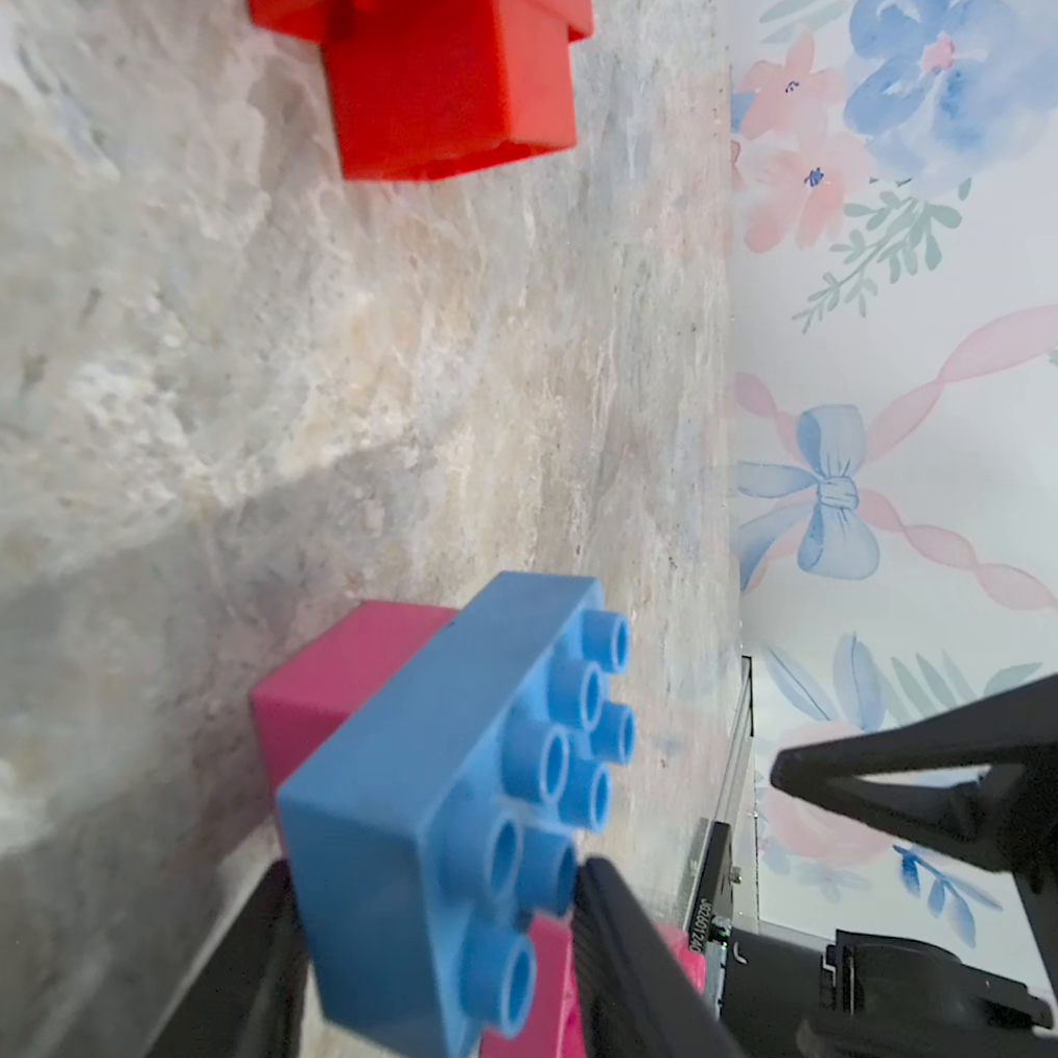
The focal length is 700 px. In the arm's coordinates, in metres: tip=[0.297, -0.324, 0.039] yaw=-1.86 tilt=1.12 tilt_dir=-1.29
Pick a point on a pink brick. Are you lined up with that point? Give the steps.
Pink brick: at (342, 678)
Where the gripper would land if lowered straight down: (444, 884)
Offset right in the image ≈ -0.005 m
Offset up in the image ≈ 0.026 m
Image right, in the arm's axes = (cos(yaw), sin(yaw)) = (cos(-1.86), sin(-1.86)) = (-0.285, -0.958)
Image up, in the arm's axes = (-sin(yaw), cos(yaw)) = (0.958, -0.285)
Move = offset right × image right + offset up × image up = -0.005 × (-0.285, -0.958) + 0.026 × (0.958, -0.285) = (0.026, -0.003) m
Goal = tip + move = (0.297, -0.324) + (0.026, -0.003) = (0.323, -0.327) m
Distance to move = √(0.026² + (-0.003)²) = 0.026 m
Lined up (within 0.02 m)? 0.026 ≥ 0.02, so no
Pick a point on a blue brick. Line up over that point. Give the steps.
Blue brick: at (435, 804)
Where the gripper would land if lowered straight down: (444, 884)
Offset right in the image ≈ -0.020 m
Offset up in the image ≈ 0.019 m
Image right, in the arm's axes = (cos(yaw), sin(yaw)) = (cos(-1.86), sin(-1.86)) = (-0.285, -0.958)
Image up, in the arm's axes = (-sin(yaw), cos(yaw)) = (0.958, -0.285)
Move = offset right × image right + offset up × image up = -0.020 × (-0.285, -0.958) + 0.019 × (0.958, -0.285) = (0.024, 0.014) m
Goal = tip + move = (0.297, -0.324) + (0.024, 0.014) = (0.321, -0.310) m
Distance to move = √(0.024² + 0.014²) = 0.028 m
Lined up before the move (within 0.02 m)? 0.028 ≥ 0.02, so no
